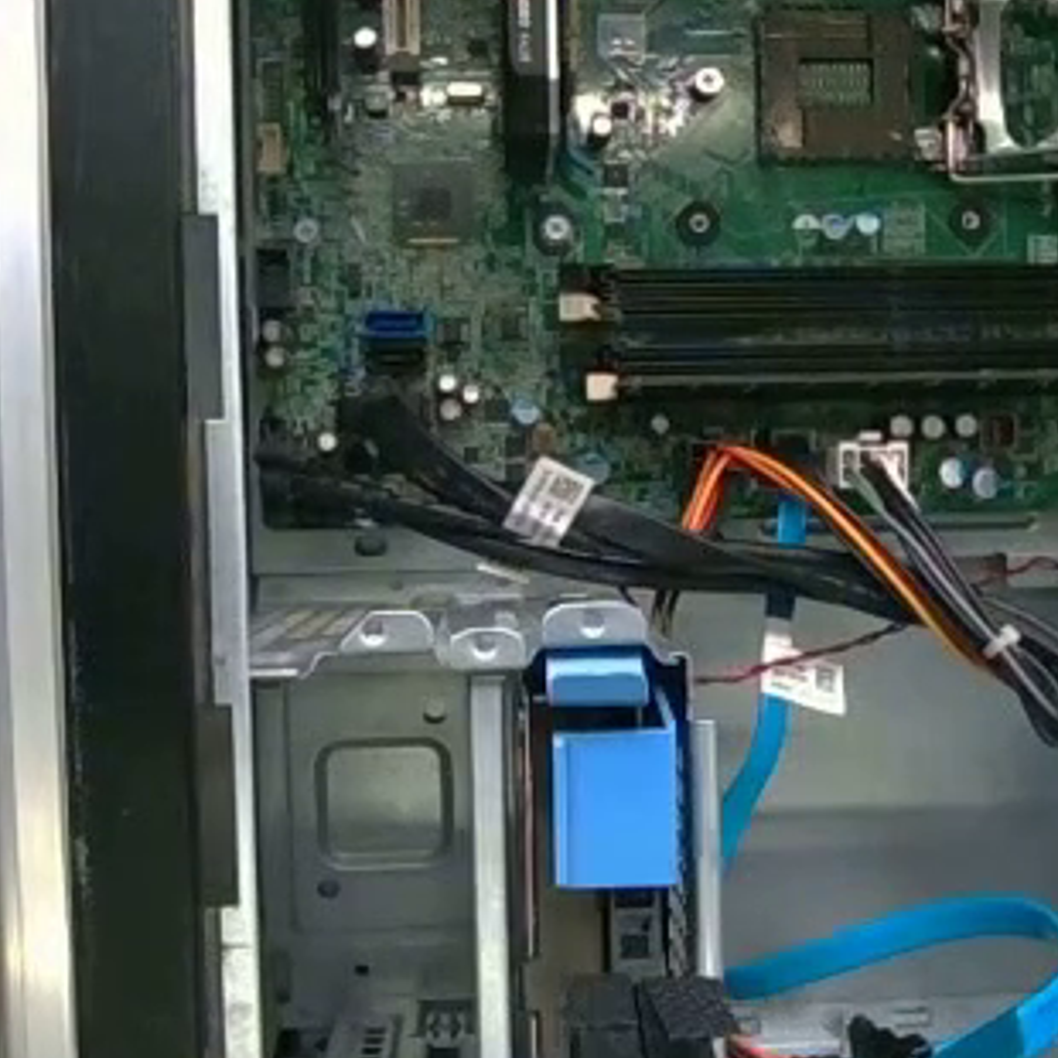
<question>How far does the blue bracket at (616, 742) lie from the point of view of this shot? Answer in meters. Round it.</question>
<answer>0.23 meters</answer>
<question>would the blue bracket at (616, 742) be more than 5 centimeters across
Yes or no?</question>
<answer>no</answer>
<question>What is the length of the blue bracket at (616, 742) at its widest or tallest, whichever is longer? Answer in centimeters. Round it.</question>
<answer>4 centimeters</answer>
